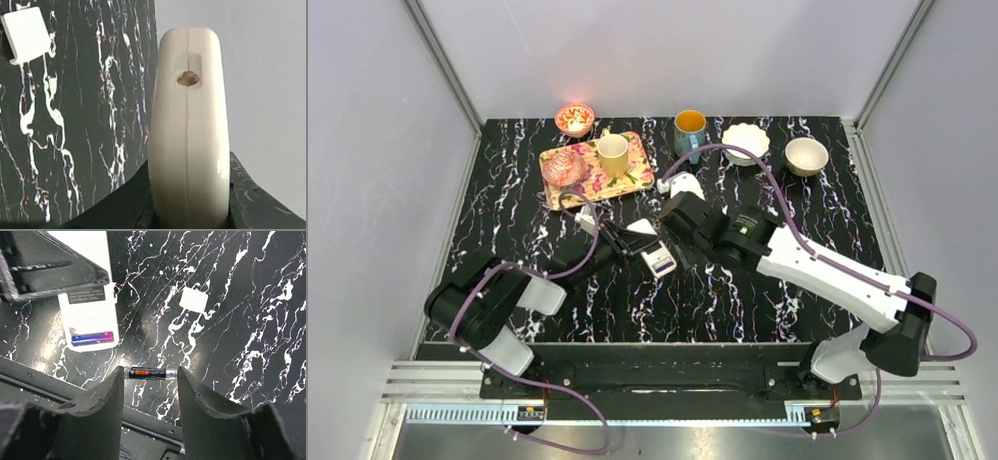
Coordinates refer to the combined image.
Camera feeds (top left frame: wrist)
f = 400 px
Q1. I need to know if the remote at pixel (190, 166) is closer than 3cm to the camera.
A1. nope

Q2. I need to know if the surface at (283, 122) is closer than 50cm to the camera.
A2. nope

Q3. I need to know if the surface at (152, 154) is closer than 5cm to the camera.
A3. nope

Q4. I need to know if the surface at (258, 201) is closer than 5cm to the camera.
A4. nope

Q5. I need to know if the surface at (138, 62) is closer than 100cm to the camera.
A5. yep

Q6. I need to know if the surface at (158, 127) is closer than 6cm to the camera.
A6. nope

